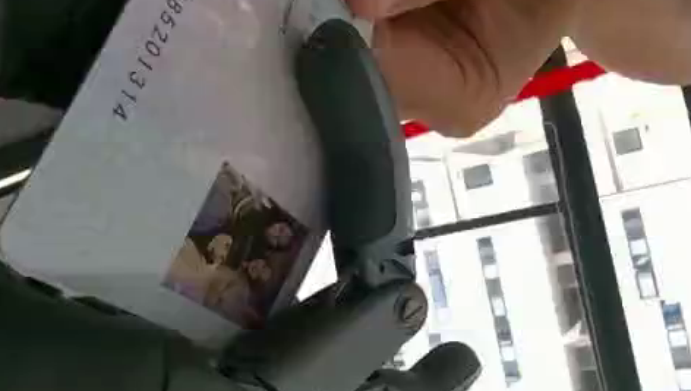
**Now determine: the spot at [510, 155] or the spot at [605, 280], which is farther from the camera? Reply in plain English.**
When the spot at [510, 155] and the spot at [605, 280] are compared by camera distance, the farther is the spot at [510, 155].

**What depth does the camera see the spot at [580, 199] at? Reply in plain English.**
In this image, the depth of the spot at [580, 199] is roughly 3.36m.

**What's the length of the vector from the spot at [653, 236] to the spot at [605, 280]? Reply in plain English.**
The spot at [653, 236] and the spot at [605, 280] sit about 0.34m from each other.

**depth of the spot at [644, 117]
Reply in plain English.**
The range from the camera to the spot at [644, 117] is 3.29m.

**camera to the spot at [690, 283] distance pls
Reply in plain English.**
By my estimate, the spot at [690, 283] is 3.16m from the camera.

**Depth estimate for the spot at [659, 144], please. Reply in plain English.**
In this image, the depth of the spot at [659, 144] is roughly 3.24m.

**Can you estimate how far the spot at [659, 144] is from the spot at [510, 155]? Reply in plain English.**
The real-world distance between the spot at [510, 155] and the spot at [659, 144] is approximately 0.86m.

